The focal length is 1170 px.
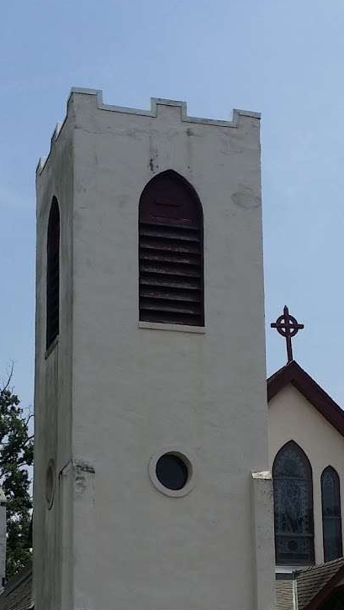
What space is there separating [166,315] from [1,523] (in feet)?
49.0

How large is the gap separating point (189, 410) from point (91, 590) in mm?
3599

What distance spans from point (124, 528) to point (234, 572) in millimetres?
2058

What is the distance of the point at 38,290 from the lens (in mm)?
23506

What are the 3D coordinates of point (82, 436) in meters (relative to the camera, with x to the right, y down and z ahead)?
(-1.50, 2.22, 19.52)

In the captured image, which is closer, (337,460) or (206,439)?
(206,439)

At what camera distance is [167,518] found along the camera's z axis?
64.0 ft

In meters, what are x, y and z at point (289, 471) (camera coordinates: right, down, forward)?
(2.49, 3.53, 24.50)

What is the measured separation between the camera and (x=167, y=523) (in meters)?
19.5

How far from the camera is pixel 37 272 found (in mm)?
23707

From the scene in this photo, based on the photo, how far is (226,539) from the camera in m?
19.7

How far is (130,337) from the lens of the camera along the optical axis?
2028cm

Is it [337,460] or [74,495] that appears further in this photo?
[337,460]

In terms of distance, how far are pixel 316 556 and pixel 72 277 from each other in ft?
27.0

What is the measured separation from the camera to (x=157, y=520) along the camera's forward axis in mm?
19440

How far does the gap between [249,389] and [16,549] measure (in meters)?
24.9

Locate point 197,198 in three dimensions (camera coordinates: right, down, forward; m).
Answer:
(0.46, -1.93, 21.50)

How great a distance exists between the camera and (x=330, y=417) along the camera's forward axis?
25.0 meters

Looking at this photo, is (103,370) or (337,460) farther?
(337,460)

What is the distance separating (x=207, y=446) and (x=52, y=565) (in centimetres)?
344

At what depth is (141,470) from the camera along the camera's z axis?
19.6 m
